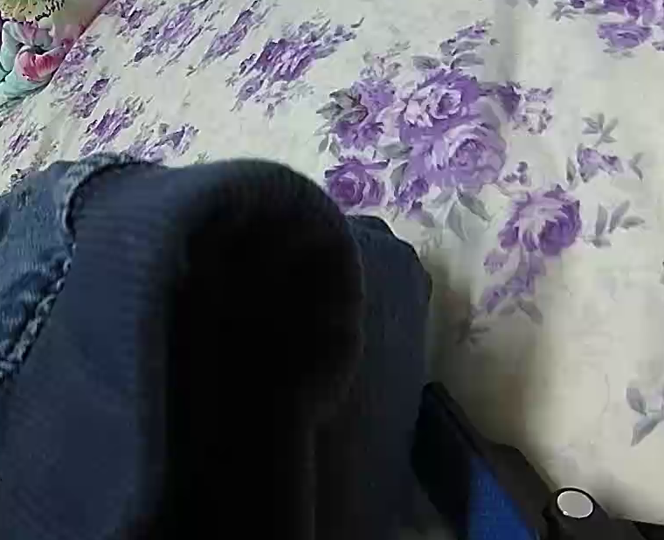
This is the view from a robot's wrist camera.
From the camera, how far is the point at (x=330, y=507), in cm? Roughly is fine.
Somewhere near 8cm.
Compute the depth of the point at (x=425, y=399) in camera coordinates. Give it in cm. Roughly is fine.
The point at (x=425, y=399) sits about 10cm away.
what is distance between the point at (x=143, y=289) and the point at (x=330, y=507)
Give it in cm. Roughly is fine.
They're about 5cm apart.
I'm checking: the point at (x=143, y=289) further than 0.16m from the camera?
Nope
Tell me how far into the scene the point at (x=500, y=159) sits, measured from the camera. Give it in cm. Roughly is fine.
14cm or so.
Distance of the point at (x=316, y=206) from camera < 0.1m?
Yep
